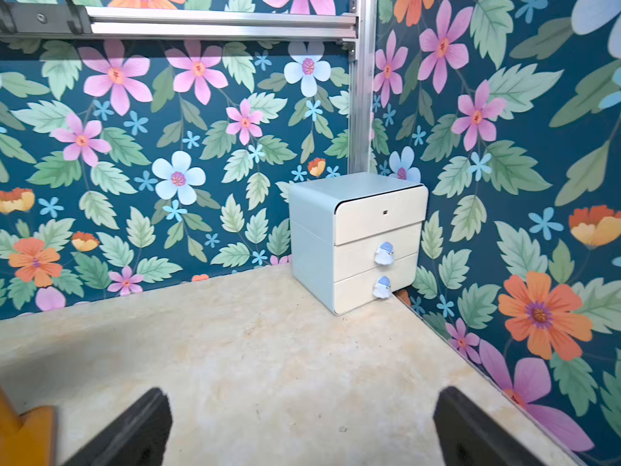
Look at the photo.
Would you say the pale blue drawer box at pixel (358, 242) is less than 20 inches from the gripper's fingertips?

Yes.

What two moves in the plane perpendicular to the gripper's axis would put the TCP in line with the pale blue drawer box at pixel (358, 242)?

3.4 inches right, 3.4 inches down.

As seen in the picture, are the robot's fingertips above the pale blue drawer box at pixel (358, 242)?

No.

